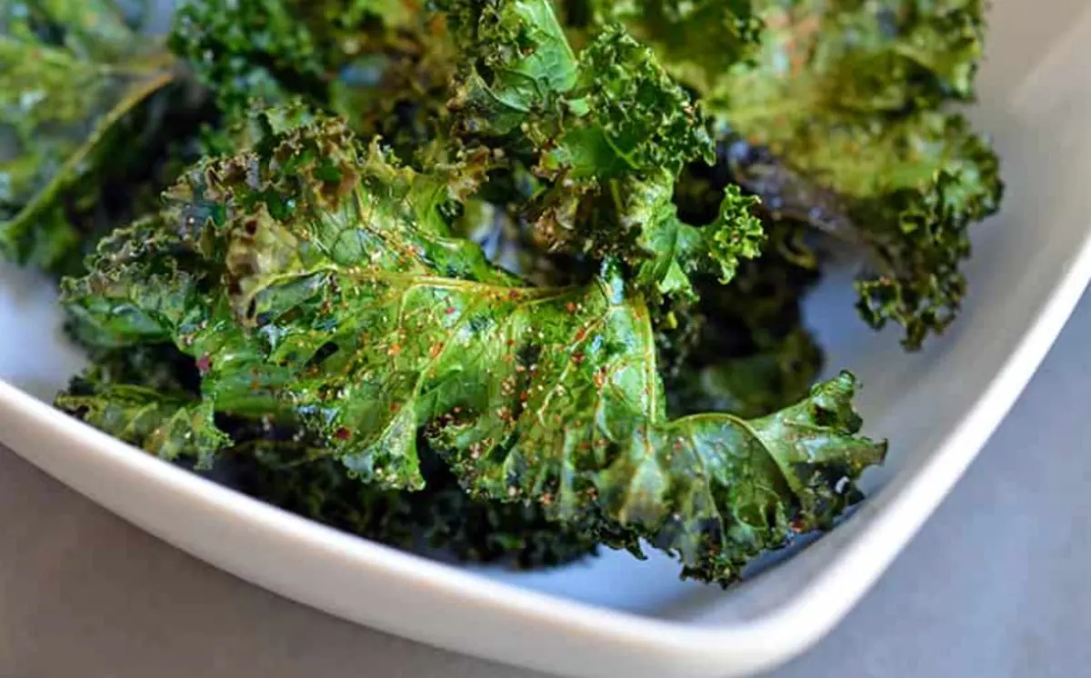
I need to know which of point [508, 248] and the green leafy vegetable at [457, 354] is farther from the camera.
Point [508, 248]
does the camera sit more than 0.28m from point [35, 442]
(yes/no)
No
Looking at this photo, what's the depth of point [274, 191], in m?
0.217m
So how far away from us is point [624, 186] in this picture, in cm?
22.6cm
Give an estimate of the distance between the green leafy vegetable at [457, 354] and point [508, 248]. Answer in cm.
5.2cm
